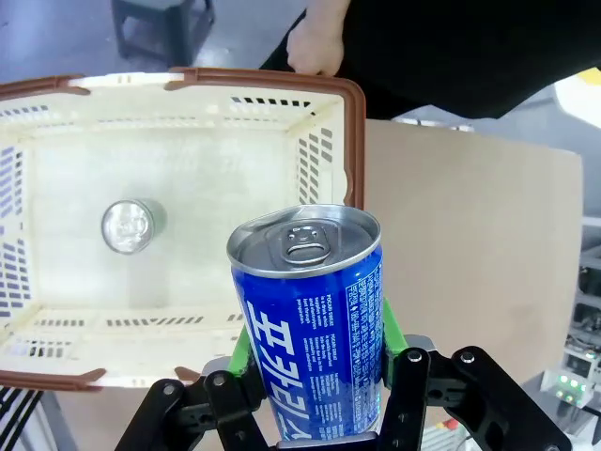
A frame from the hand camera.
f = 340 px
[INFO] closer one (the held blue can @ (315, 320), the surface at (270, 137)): the held blue can @ (315, 320)
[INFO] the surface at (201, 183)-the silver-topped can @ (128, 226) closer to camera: the silver-topped can @ (128, 226)
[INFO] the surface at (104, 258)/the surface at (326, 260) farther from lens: the surface at (104, 258)
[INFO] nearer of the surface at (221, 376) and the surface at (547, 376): the surface at (221, 376)
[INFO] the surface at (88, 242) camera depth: 391 millimetres
